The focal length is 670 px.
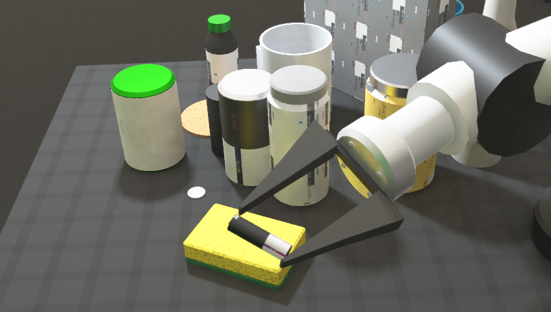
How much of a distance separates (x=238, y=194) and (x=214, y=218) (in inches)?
3.09

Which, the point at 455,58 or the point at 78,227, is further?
the point at 78,227

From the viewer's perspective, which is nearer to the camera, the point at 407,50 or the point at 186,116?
the point at 407,50

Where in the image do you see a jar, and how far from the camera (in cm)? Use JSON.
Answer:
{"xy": [290, 119], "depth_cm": 67.2}

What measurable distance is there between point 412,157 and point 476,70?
0.328 feet

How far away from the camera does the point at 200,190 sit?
770 mm

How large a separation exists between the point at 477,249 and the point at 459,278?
4.8 cm

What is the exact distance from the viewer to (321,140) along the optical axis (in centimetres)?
55.4

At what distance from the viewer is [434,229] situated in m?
0.71

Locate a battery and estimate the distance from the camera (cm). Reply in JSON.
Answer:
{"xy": [258, 237], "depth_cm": 50.9}

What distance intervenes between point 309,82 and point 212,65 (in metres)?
0.29

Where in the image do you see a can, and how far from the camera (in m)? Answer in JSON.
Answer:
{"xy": [149, 117], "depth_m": 0.756}

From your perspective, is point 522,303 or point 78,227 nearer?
point 522,303

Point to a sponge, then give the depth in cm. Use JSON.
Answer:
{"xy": [237, 251], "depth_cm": 65.1}

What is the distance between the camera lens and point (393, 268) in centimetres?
66.2

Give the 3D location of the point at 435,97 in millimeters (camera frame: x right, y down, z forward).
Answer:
(136, -49, 573)

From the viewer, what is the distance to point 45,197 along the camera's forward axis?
0.77 meters

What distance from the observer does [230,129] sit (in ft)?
2.40

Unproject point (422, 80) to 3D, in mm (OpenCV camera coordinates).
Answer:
(127, -65, 580)

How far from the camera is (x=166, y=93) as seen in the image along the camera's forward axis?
0.75m

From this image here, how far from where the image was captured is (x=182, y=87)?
3.176 ft
